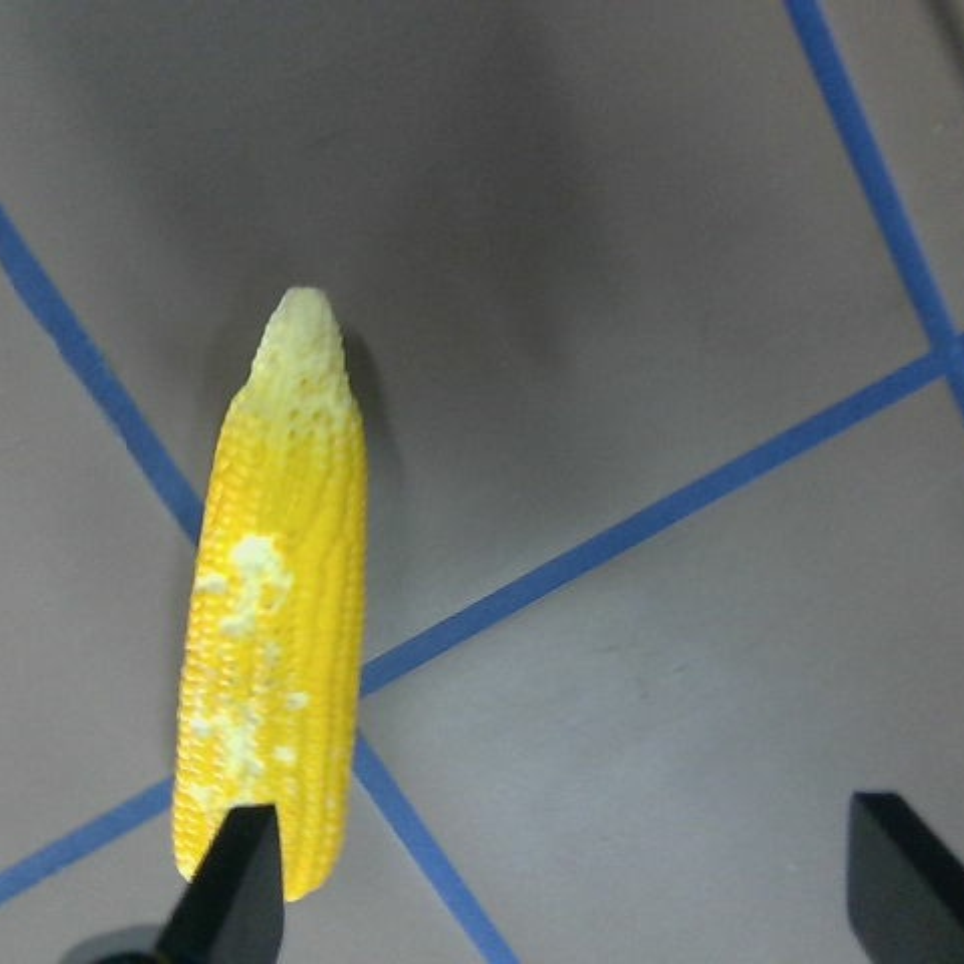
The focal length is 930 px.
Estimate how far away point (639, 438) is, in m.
0.306
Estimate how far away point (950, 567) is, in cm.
33.2
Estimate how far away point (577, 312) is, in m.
0.294
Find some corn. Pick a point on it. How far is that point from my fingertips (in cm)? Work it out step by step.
Where the fingertips would meet: at (557, 819), depth ≈ 16.0 cm
Corn: at (282, 625), depth ≈ 25.9 cm
Forward = object depth − fingertip depth = 25.9 − 16.0 = 9.9 cm
Right of the fingertips ≈ -6.9 cm
Down from the fingertips ≈ -1.9 cm
Straight-line distance = √(forward² + right² + down²) = √(9.9² + (-6.9)² + (-1.9)²) = 12.2 cm
